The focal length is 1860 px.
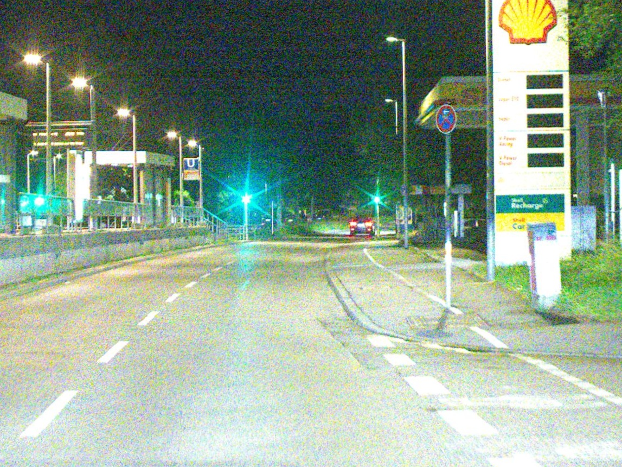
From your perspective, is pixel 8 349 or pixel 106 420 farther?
pixel 8 349

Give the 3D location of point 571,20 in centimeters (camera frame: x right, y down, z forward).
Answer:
(538, -437, 3858)

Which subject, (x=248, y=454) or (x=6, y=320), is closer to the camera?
(x=248, y=454)

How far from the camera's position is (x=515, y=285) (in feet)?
102

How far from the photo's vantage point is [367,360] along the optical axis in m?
19.1

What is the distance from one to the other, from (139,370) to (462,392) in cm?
329

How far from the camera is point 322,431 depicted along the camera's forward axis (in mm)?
12795

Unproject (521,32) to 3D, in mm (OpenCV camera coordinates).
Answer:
(4372, -4136, 38652)

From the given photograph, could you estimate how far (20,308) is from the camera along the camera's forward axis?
1065 inches

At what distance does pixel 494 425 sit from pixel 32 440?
3.31m

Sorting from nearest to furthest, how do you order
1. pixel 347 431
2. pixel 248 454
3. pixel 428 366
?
pixel 248 454, pixel 347 431, pixel 428 366

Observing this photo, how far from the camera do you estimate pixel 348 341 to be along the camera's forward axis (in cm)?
2174

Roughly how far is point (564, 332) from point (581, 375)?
16.6 ft

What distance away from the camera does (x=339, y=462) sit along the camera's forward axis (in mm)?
11227

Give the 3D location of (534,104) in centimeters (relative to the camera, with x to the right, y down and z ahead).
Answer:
(464, -265, 3868)

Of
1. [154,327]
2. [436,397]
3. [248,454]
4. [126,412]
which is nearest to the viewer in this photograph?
[248,454]

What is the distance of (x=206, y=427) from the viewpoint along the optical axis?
13.1 meters

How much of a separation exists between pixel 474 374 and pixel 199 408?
3.92m

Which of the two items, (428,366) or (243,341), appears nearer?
(428,366)

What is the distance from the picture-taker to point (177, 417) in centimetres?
1346

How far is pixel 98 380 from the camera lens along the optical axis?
16140 mm

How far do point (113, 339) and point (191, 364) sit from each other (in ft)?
10.8

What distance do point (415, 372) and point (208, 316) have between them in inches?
340
